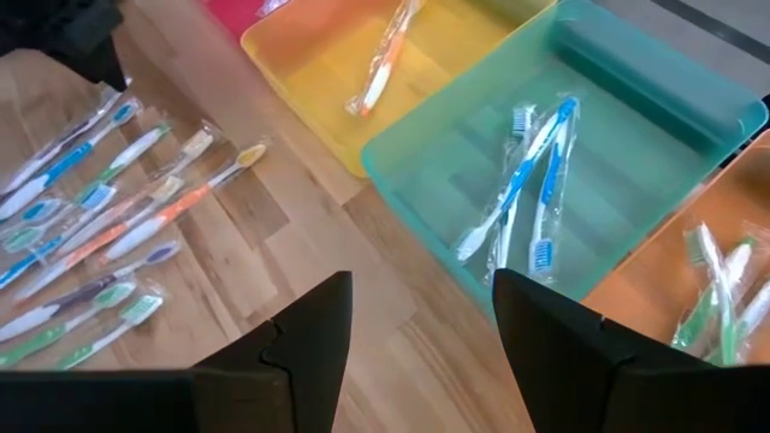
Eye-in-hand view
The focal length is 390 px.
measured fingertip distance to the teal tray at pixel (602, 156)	31 centimeters
